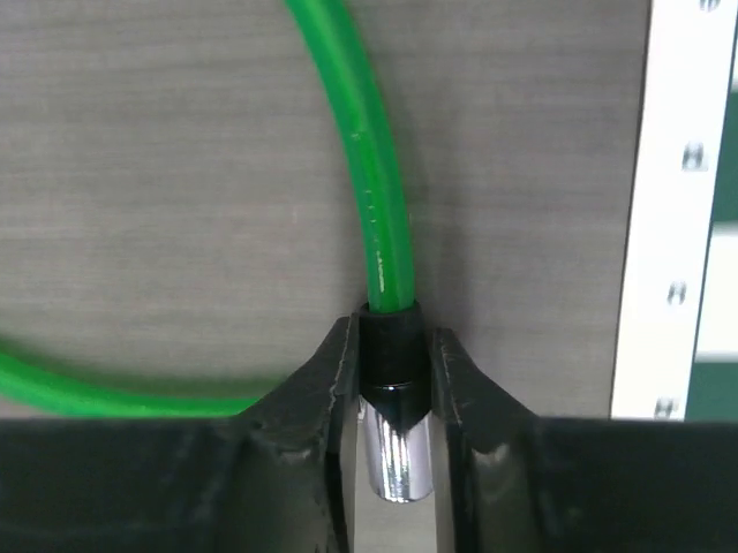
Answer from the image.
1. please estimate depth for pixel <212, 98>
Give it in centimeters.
Depth: 13.8 cm.
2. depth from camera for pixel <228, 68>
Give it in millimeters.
Close to 135 mm.
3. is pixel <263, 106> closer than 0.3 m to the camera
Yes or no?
yes
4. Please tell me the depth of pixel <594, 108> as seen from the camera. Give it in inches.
About 4.8 in.
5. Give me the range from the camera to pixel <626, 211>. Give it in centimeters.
12.7 cm, roughly.
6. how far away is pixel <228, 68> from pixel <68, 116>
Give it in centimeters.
Around 5.0 cm, point to point.
